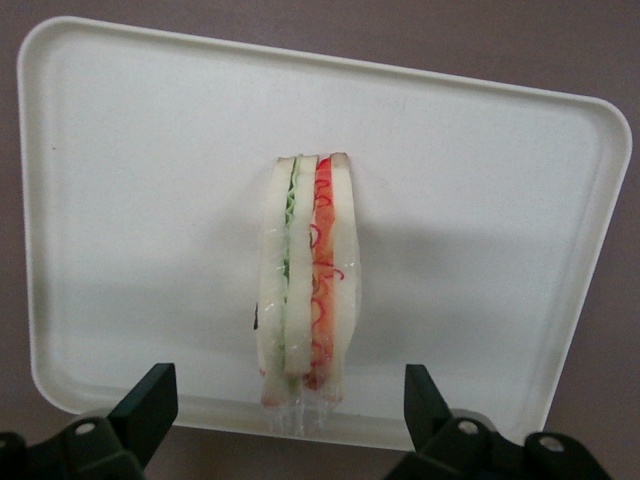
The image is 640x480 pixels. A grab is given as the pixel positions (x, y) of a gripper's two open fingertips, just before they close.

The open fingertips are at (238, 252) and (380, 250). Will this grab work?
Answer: Yes

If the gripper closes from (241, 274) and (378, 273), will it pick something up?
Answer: Yes

